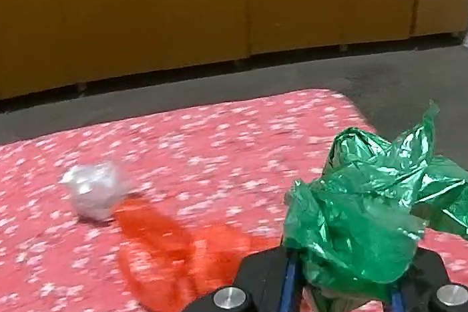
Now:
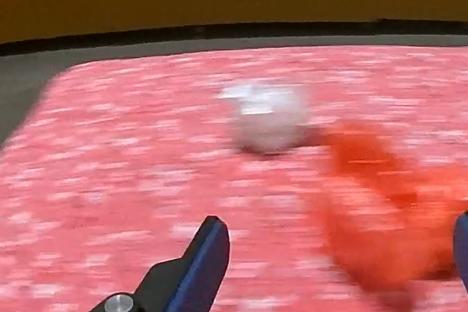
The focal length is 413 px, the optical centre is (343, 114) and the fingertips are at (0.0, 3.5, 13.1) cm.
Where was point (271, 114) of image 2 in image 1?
[97, 192]
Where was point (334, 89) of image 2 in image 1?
[161, 155]
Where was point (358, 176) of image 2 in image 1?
[141, 240]
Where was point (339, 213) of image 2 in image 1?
[132, 269]
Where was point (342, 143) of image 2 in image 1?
[124, 218]
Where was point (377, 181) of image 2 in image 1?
[152, 248]
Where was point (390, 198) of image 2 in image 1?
[166, 254]
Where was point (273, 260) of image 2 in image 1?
[106, 308]
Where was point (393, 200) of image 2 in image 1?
[169, 255]
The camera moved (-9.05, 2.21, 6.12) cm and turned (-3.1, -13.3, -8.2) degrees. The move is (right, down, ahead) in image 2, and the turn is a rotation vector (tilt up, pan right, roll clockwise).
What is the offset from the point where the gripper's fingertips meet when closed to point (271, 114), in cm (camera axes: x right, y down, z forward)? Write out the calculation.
Same point in image 1: (97, 192)
Lens distortion: too large to triangulate
Depth: about 28.5 cm
Right of the camera = (x - centre x) * depth / focal length = (271 - 343) * 28.5 / 413 = -5.0 cm
Down from the camera = (y - centre y) * depth / focal length = (114 - 114) * 28.5 / 413 = 0.0 cm
Offset = (right, down, depth) - fingertips = (-5.0, 0.0, 28.5) - (0.0, 3.5, 13.1) = (-5.0, -3.5, 15.4) cm
If I closed now, would that point be between the fingertips? no
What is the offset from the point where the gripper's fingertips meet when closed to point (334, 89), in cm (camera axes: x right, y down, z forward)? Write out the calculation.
Same point in image 1: (161, 155)
Lens distortion: too large to triangulate
Depth: about 37.8 cm
Right of the camera = (x - centre x) * depth / focal length = (334 - 343) * 37.8 / 413 = -0.8 cm
Down from the camera = (y - centre y) * depth / focal length = (89 - 114) * 37.8 / 413 = -2.3 cm
Offset = (right, down, depth) - fingertips = (-0.8, -2.3, 37.8) - (0.0, 3.5, 13.1) = (-0.8, -5.8, 24.7) cm
If I closed now, would that point be between the fingertips? no
